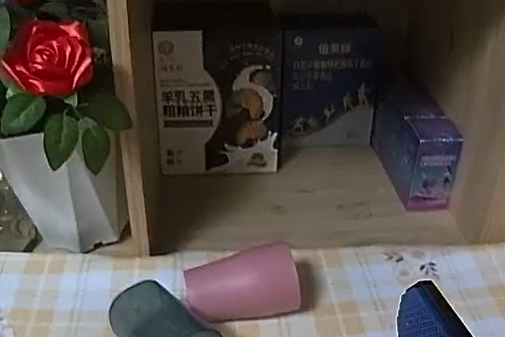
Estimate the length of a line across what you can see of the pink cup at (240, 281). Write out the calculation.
Real span ≈ 6.3 cm
Edges: (235, 254), (247, 318)
Span in the image = √((247 - 235)² + (318 - 254)²) = 65 px
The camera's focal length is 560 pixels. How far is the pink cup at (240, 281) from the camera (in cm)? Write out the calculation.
Distance from the camera = focal length · real span / span in the image = 560 · 6.3 / 65 = 54.3 cm
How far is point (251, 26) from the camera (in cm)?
72.7
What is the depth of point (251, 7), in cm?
80.2
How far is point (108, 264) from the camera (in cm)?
61.6
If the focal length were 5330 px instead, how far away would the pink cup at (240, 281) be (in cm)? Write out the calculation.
Distance from the camera = focal length · real span / span in the image = 5330 · 6.3 / 65 = 516.6 cm
